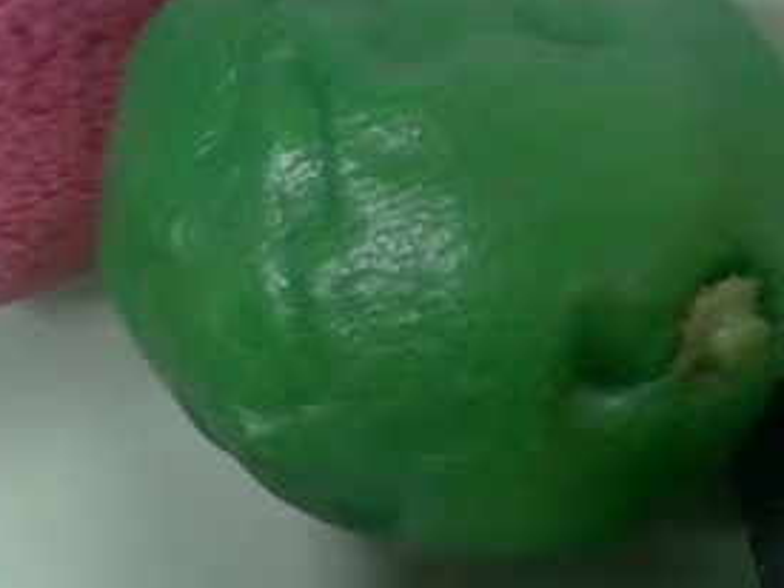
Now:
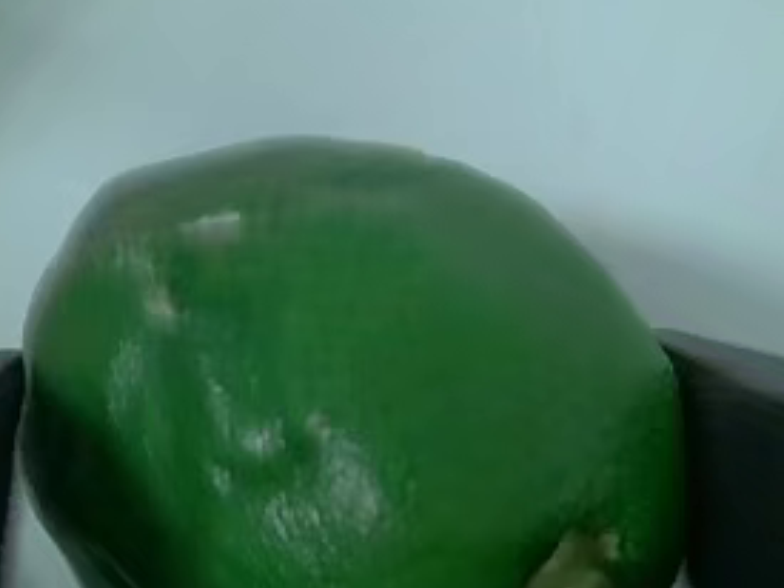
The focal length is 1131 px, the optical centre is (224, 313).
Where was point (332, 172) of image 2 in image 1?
moved
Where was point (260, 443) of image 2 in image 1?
moved
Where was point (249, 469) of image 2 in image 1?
moved
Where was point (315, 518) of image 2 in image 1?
moved
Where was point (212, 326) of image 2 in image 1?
moved
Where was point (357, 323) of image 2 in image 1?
moved
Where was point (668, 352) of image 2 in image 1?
on the gripper
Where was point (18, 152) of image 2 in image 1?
out of view
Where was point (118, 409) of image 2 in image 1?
moved
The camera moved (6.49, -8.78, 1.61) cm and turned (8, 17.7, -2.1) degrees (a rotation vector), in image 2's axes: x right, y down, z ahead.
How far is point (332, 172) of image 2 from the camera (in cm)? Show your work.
In image 1: it moved, so can't triangulate
Depth ≈ 9.5 cm
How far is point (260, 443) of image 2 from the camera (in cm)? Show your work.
In image 1: it moved, so can't triangulate
Depth ≈ 8.3 cm
